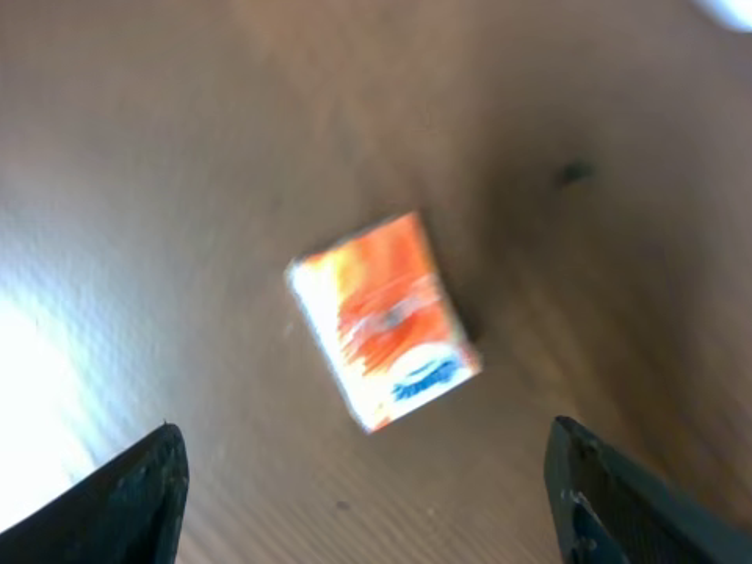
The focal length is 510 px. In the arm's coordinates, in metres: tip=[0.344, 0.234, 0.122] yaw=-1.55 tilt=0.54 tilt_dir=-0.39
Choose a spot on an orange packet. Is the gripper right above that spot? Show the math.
Orange packet: pixel (367, 289)
Going straight down, the gripper lands at: (289, 379)
Error right in the image ≈ 0.027 m
Error up in the image ≈ 0.038 m
Image right, in the arm's axes = (cos(yaw), sin(yaw)) = (cos(-1.55), sin(-1.55)) = (0.021, -1.000)
Image up, in the arm's axes = (-sin(yaw), cos(yaw)) = (1.000, 0.021)
Move = error right * image right + error up * image up = 0.027 * (0.021, -1.000) + 0.038 * (1.000, 0.021) = (0.039, -0.026) m
New position = tip + move = (0.344, 0.234) + (0.039, -0.026) = (0.383, 0.208) m
Length of the move = sqrt(0.039^2 + (-0.026)^2) = 0.047 m
Lined up (within 0.02 m)? 0.047 >= 0.02, so no
